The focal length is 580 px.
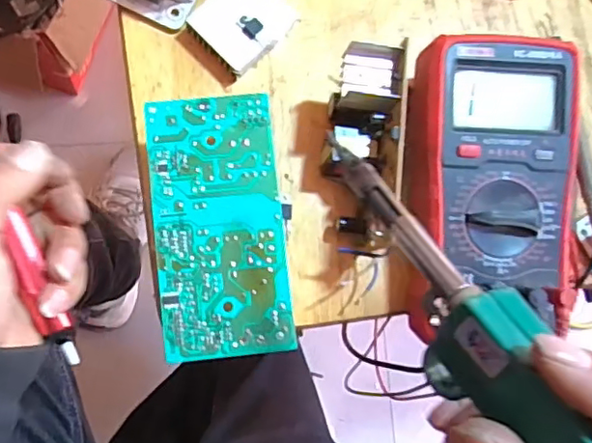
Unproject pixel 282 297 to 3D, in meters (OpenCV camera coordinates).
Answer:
(-0.008, 0.043, 0.324)

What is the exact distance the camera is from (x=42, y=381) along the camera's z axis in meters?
0.388

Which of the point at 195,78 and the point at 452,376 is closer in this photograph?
the point at 452,376

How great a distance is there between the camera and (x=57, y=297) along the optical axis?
289mm

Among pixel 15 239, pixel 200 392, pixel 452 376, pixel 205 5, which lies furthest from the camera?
pixel 200 392

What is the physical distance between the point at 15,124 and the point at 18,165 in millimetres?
708

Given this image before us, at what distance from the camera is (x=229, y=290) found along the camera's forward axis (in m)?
0.322

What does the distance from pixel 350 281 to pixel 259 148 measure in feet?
0.339

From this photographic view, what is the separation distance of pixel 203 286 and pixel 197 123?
94 millimetres

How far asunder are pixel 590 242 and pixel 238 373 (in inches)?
15.07

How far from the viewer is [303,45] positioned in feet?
1.299

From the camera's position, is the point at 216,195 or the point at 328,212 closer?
the point at 216,195

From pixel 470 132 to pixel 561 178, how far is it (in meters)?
0.060

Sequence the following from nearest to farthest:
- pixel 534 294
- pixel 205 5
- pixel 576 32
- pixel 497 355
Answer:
pixel 497 355 < pixel 534 294 < pixel 205 5 < pixel 576 32

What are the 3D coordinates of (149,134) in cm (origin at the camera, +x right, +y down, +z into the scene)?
(-8.4, -4.9, 33.0)

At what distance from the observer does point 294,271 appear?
371 mm

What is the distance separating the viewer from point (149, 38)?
1.251ft

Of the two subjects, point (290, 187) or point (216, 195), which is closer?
point (216, 195)

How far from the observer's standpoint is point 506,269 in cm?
34.8

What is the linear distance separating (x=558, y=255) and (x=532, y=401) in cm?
17.8

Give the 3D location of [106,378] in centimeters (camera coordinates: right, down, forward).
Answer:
(-27.1, 22.5, 80.4)

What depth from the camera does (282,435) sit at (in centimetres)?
55.5

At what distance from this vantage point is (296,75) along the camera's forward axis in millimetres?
392
